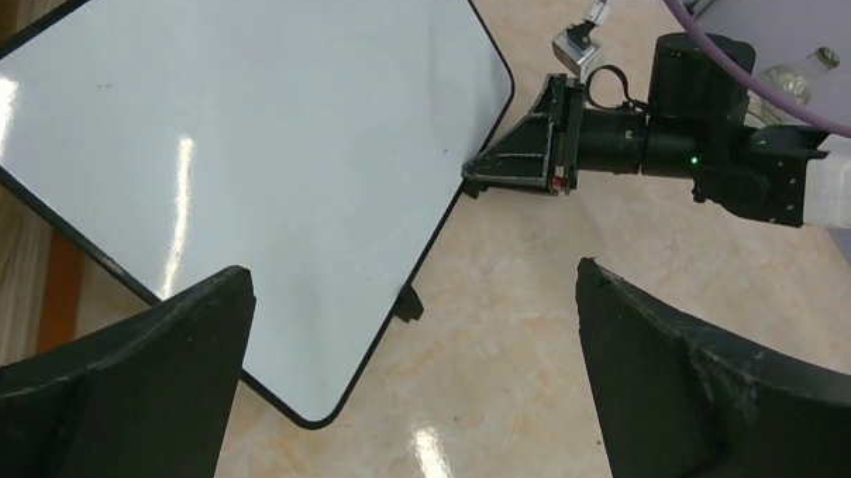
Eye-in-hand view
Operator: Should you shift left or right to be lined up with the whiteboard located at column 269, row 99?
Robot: left
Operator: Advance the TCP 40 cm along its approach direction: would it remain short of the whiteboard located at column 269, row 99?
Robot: nope
